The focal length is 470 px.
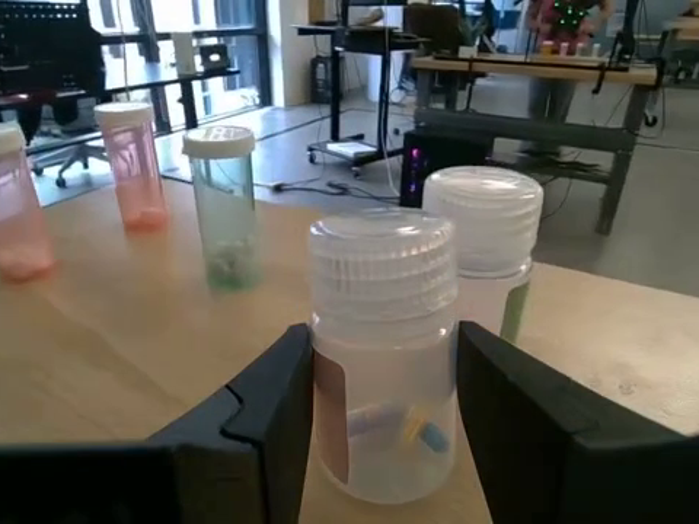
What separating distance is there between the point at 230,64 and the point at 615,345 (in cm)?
289.4

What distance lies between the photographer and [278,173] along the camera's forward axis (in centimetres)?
321.9

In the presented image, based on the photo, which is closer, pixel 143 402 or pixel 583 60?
pixel 143 402

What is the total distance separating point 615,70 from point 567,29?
1.258 ft

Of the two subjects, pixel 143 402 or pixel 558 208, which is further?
pixel 558 208

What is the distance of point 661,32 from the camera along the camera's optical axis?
472.5cm

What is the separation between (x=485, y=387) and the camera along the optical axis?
8.4cm

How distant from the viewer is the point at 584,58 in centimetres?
243.0

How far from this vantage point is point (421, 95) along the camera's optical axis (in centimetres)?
295.2

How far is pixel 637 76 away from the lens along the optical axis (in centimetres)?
221.9

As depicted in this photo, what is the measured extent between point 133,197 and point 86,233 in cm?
3.0

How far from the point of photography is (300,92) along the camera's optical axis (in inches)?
193.50

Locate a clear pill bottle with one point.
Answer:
(386, 350)

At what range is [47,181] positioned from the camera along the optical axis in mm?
3063

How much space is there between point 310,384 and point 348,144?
343.2 cm

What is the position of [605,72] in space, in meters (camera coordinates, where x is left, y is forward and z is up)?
(-1.232, 2.282, 0.917)

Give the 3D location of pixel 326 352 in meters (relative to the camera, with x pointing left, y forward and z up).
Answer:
(0.005, 0.094, -0.018)

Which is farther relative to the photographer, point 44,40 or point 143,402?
point 44,40
